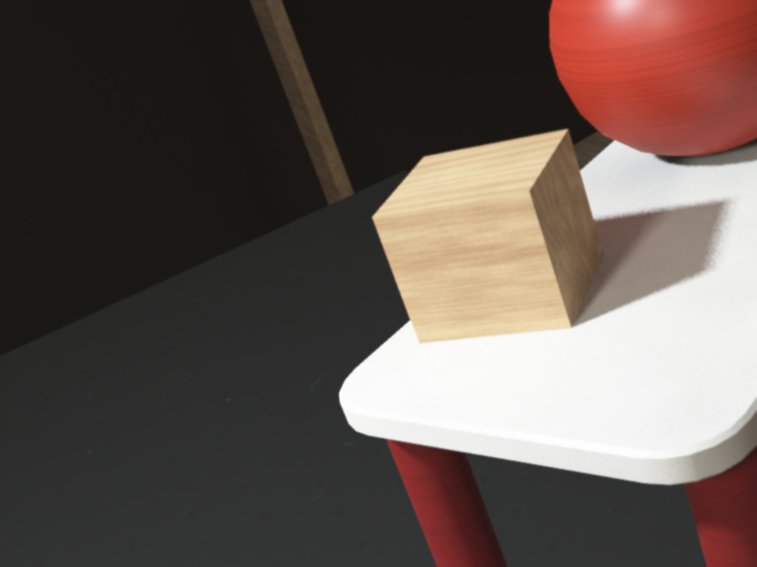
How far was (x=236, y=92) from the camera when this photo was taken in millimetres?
3040

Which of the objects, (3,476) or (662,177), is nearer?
(662,177)

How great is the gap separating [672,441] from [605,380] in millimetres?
29

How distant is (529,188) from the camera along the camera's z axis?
247 millimetres

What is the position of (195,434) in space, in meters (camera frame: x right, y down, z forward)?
(-0.134, 0.110, 0.809)

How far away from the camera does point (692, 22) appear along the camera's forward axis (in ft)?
0.92

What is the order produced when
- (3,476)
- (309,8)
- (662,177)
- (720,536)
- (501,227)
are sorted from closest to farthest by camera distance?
(720,536) < (501,227) < (662,177) < (3,476) < (309,8)

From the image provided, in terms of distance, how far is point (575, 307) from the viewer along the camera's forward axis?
0.26 meters

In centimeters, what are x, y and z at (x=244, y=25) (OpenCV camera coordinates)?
(-36.5, -70.5, 301.6)

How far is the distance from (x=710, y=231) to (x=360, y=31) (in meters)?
3.00

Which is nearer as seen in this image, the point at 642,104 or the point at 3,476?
the point at 642,104

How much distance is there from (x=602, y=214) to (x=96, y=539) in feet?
1.69

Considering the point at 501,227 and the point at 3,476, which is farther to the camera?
the point at 3,476

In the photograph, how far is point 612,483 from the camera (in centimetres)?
59.3

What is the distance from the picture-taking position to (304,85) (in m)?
2.72

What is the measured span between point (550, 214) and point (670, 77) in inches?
2.43

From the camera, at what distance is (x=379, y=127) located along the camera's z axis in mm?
3285

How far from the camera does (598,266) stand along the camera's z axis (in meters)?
0.28

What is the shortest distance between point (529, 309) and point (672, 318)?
0.108 ft

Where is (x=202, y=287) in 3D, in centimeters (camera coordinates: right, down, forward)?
(-17.2, 0.4, 108.4)

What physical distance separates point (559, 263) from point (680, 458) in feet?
0.22

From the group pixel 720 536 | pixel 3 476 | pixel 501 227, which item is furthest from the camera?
pixel 3 476

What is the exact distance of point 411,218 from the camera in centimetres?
26.1
